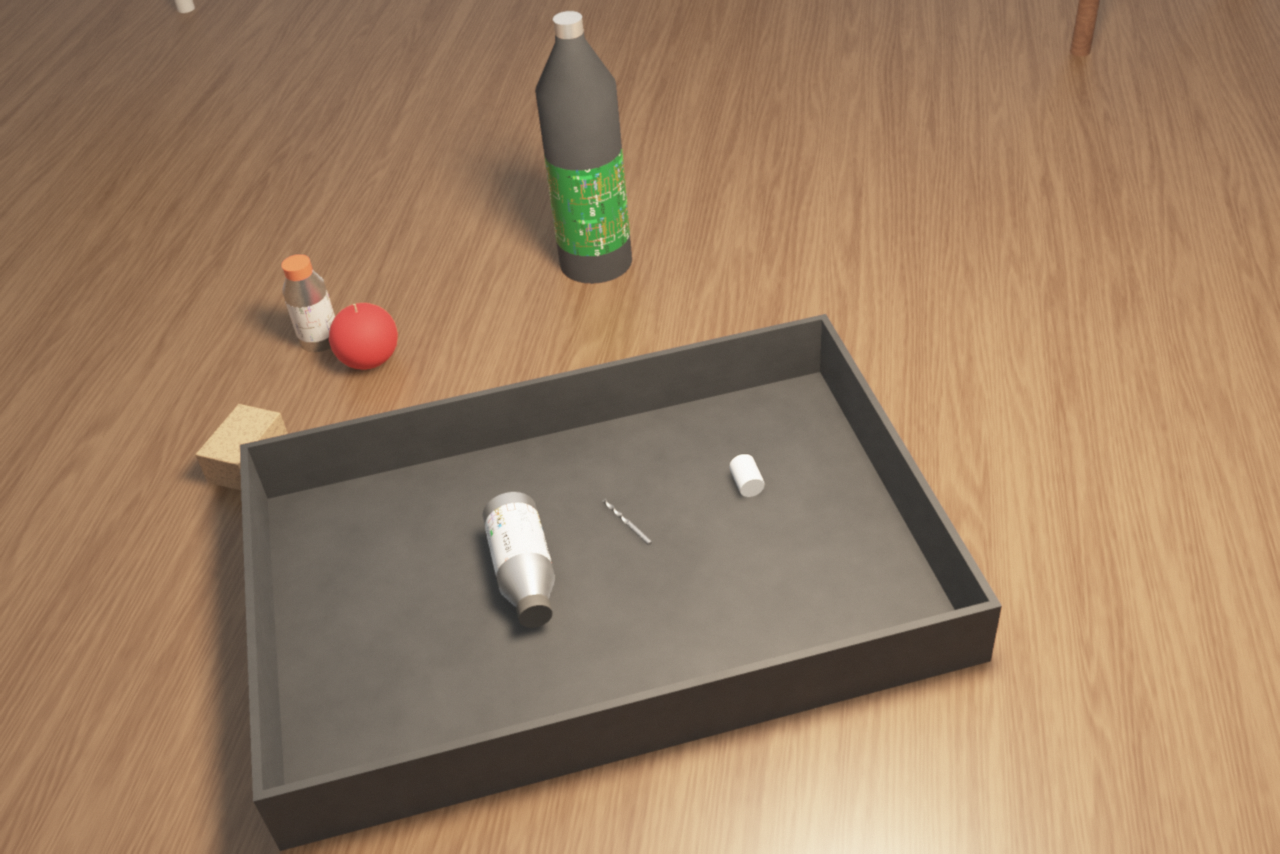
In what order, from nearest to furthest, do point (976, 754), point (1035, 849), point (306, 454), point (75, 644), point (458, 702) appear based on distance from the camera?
point (1035, 849)
point (976, 754)
point (458, 702)
point (75, 644)
point (306, 454)

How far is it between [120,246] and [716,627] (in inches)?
38.72

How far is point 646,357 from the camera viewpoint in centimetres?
128.0

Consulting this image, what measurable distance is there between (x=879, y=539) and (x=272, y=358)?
2.346 feet

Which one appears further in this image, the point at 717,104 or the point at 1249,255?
the point at 717,104

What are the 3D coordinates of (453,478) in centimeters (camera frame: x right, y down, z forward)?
(-18.7, 5.2, 127.7)

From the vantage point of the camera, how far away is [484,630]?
1.135m

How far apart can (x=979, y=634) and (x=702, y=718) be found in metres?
0.238

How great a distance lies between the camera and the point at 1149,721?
1.023m

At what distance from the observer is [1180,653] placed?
3.504 feet

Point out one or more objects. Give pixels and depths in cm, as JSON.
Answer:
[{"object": "bottle", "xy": [307, 303], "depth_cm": 139.8}]

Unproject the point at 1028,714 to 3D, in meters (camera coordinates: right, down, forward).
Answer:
(0.317, 0.234, 1.036)

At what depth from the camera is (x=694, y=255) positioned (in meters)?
1.527

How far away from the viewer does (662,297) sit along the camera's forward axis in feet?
4.829

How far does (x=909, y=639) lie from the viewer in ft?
3.355

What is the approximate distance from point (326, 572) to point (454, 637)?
15.5cm

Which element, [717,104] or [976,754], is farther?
[717,104]

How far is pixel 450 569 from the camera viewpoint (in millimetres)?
1190
